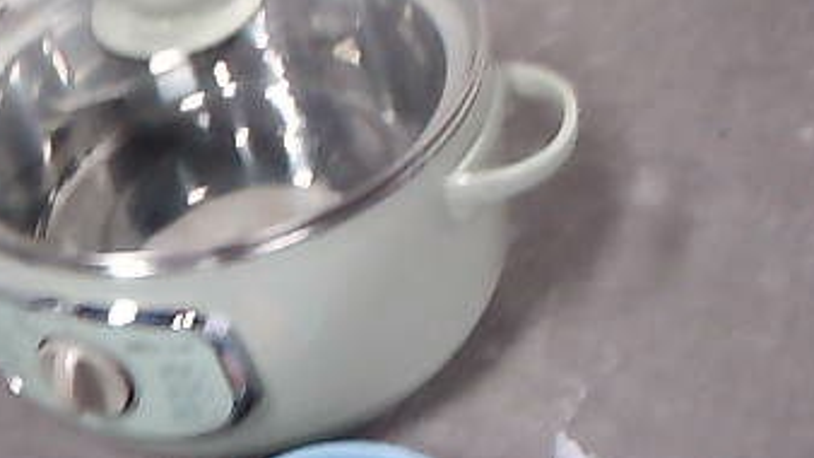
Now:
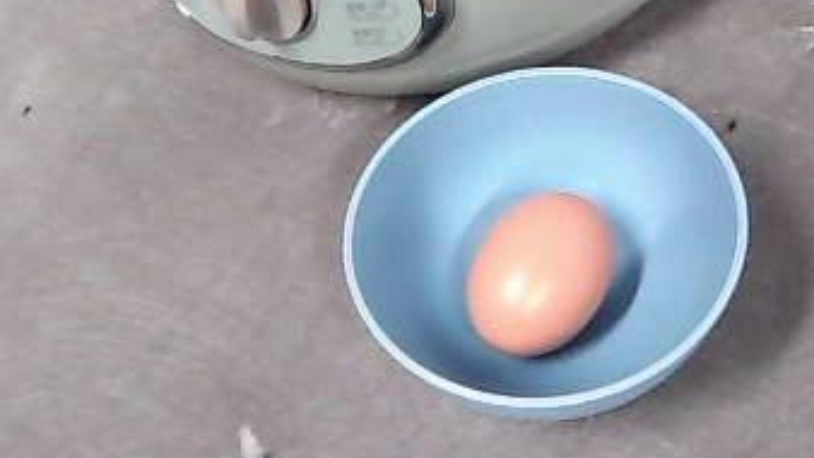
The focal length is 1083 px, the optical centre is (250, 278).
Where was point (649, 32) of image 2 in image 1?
[433, 402]
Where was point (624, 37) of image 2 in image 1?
[413, 406]
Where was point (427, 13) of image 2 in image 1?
[237, 396]
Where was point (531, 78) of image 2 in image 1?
[333, 453]
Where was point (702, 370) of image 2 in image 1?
out of view
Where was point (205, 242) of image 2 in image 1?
out of view
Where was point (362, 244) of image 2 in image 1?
out of view
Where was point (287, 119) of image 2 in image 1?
out of view
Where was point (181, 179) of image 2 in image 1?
out of view
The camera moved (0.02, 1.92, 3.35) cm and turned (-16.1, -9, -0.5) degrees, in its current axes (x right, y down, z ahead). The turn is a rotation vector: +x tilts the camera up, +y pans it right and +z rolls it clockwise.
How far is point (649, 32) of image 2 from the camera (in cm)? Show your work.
Same point in image 1: (433, 402)
Lens distortion: small
With the camera's turn undone = (433, 402) rotated by (16.1, 9, 0.5) degrees = (618, 96)
Disparity in y = 96 - 32 = 64 px
Pixels from centre = 96 - 278 = -182 px
Depth = (focal length * move down - pixels from centre * move ahead) / disparity = (1083 * 1.92 - (-182) * 3.35) / 64 = (2079.36 - (-609.7)) / 64 = 2689.06 / 64 = 42.0 cm
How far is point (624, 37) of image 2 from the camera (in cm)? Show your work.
Same point in image 1: (413, 406)
Lens distortion: small
With the camera's turn undone = (413, 406) rotated by (16.1, 9, 0.5) degrees = (596, 100)
Disparity in y = 100 - 37 = 63 px
Pixels from centre = 100 - 278 = -178 px
Depth = (focal length * move down - pixels from centre * move ahead) / disparity = (1083 * 1.92 - (-178) * 3.35) / 63 = (2079.36 - (-596.3)) / 63 = 2675.66 / 63 = 42.5 cm
